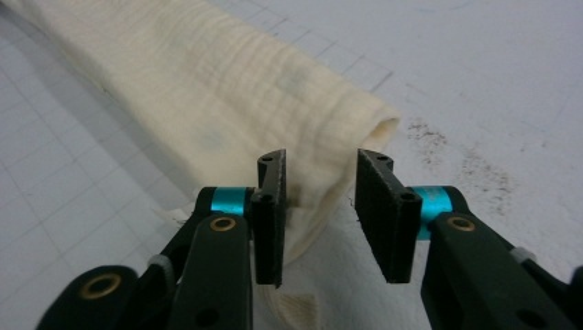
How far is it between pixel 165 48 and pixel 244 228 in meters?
0.138

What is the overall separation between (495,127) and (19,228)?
20.9 centimetres

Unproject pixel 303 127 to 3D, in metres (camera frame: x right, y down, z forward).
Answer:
(0.005, -0.015, 0.118)

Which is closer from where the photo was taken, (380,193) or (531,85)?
(380,193)

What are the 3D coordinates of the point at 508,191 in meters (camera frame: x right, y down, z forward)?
(0.088, 0.011, 0.120)

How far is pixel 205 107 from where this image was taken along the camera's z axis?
133 mm

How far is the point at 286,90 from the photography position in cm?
13.1

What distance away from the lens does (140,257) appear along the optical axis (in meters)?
0.111

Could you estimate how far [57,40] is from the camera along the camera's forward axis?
0.178 m

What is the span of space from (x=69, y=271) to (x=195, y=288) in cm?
9.1

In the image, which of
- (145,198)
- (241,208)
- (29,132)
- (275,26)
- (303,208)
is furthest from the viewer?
(275,26)

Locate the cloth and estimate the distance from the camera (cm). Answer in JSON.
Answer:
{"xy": [206, 83], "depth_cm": 14.3}

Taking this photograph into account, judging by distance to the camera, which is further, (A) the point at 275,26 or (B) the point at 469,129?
(A) the point at 275,26

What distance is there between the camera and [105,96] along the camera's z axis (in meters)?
0.158

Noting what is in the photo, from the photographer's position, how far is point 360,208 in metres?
0.096

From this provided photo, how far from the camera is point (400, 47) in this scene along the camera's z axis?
0.171m

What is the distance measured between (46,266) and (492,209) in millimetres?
172

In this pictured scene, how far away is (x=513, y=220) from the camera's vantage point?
0.114 m
